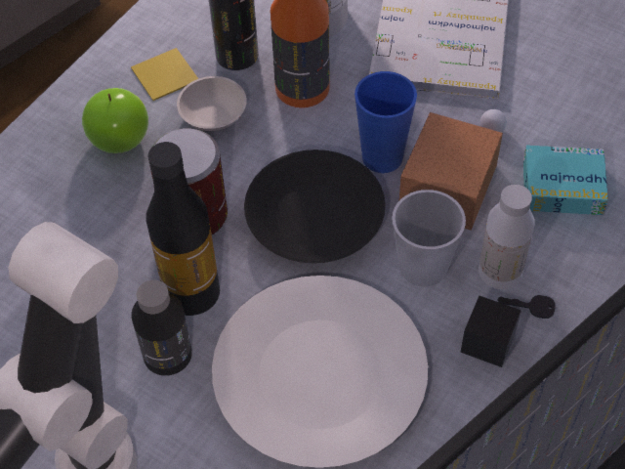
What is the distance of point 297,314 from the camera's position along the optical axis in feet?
3.868

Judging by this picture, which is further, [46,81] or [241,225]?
[46,81]

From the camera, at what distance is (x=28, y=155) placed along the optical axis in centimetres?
131.8

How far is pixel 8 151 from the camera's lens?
4.336 feet

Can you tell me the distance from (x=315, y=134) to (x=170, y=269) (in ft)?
0.971

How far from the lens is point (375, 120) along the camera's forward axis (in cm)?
120.7

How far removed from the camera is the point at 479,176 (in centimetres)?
121.3

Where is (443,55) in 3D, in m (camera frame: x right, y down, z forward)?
(0.160, -0.218, 1.377)

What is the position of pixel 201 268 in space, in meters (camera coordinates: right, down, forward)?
(-0.111, 0.034, 1.128)

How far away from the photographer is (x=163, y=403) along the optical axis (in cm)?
113.1

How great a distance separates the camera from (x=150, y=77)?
1381mm

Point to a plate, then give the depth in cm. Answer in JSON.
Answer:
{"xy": [314, 206], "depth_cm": 126.3}

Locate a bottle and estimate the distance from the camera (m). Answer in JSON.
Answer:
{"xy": [161, 329], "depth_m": 1.080}

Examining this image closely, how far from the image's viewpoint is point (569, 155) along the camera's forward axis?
1267 mm

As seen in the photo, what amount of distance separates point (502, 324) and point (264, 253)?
0.274 meters

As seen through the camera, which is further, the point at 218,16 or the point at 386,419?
the point at 218,16

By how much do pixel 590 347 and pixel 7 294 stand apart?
736mm

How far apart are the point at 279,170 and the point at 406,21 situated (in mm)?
283

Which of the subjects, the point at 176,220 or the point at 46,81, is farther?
the point at 46,81
